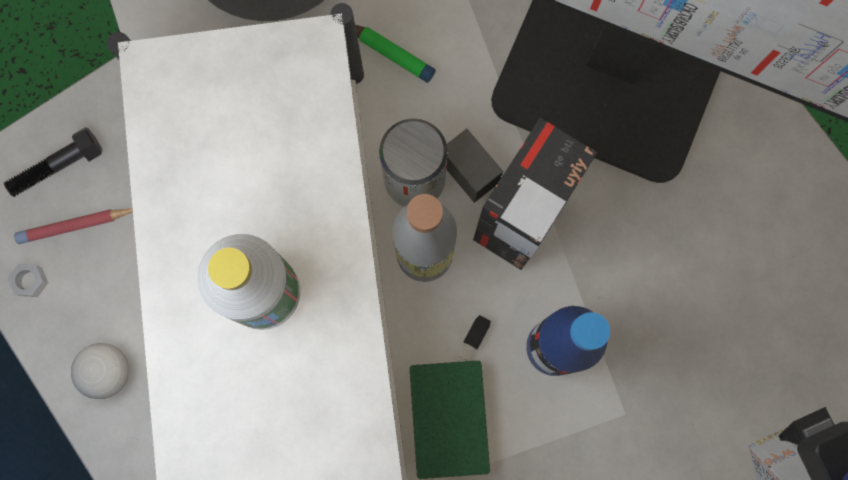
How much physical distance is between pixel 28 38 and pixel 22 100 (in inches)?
4.77

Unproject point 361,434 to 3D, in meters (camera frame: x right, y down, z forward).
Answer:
(-0.054, 0.168, 0.843)

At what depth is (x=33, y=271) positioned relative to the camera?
3.356 ft

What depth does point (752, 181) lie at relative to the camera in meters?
1.056

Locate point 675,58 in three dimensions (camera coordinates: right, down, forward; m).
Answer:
(0.275, -0.198, 1.068)

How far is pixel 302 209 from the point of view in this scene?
0.876m

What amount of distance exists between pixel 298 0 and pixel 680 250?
49.6 cm

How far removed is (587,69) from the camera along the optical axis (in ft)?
3.497

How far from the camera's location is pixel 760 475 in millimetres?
904

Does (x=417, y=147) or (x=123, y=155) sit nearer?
(x=417, y=147)

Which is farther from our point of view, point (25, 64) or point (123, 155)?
point (25, 64)

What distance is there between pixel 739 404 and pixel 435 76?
475 mm

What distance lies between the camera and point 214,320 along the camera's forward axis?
33.84 inches

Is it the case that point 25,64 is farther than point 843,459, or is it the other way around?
point 25,64

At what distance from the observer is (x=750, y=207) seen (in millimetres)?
1051

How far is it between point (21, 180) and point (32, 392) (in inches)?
27.03

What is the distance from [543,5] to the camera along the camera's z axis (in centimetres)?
107.8

